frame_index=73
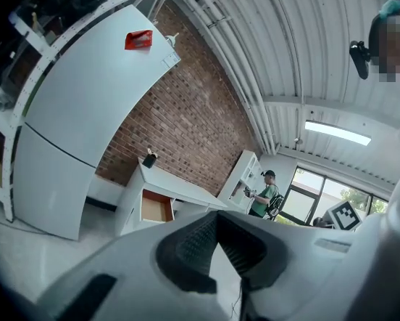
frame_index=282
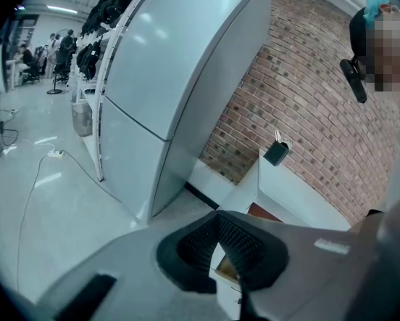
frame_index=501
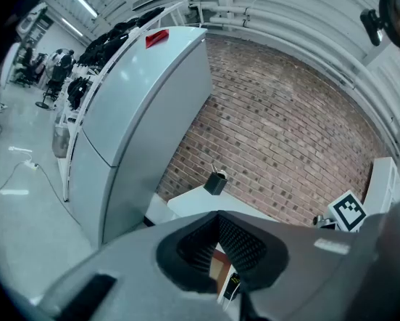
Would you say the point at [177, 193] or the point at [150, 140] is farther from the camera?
Comparing the point at [150, 140] and the point at [177, 193], the more distant object is the point at [177, 193].

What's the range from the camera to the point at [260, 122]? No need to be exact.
The point at [260, 122] appears at a camera distance of 84 centimeters.

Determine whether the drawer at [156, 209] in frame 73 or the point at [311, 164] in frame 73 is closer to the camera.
The nearer to the camera, of the drawer at [156, 209] in frame 73 and the point at [311, 164] in frame 73, is the drawer at [156, 209] in frame 73.

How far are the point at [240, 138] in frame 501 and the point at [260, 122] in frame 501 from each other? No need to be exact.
A straight line from the point at [240, 138] in frame 501 to the point at [260, 122] in frame 501 would be 23 centimeters long.

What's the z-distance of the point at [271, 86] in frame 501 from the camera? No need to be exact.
From where the picture was taken, the point at [271, 86] in frame 501 is about 81 centimeters away.

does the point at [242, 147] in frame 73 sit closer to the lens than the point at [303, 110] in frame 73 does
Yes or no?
no

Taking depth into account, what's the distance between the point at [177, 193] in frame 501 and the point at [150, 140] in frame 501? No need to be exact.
In the real scene, the point at [177, 193] in frame 501 and the point at [150, 140] in frame 501 are separated by 58 centimeters, point to point.

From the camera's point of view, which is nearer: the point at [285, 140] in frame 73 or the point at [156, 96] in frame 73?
From the camera's viewpoint, the closer of the point at [285, 140] in frame 73 and the point at [156, 96] in frame 73 is the point at [156, 96] in frame 73.

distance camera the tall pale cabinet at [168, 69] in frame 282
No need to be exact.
The picture puts the tall pale cabinet at [168, 69] in frame 282 at a depth of 27 centimeters.

